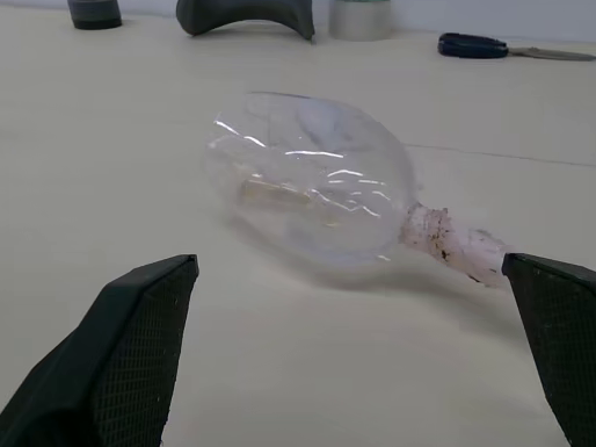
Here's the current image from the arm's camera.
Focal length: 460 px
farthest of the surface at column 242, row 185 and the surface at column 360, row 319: The surface at column 242, row 185.
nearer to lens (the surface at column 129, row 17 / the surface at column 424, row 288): The surface at column 424, row 288.
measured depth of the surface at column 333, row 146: 19.6 centimeters.
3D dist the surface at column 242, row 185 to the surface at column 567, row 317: 15.6 centimeters.
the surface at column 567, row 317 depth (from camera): 7.8 centimeters.
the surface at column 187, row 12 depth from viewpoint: 54.7 centimeters.
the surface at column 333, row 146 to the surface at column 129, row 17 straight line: 61.9 centimeters.
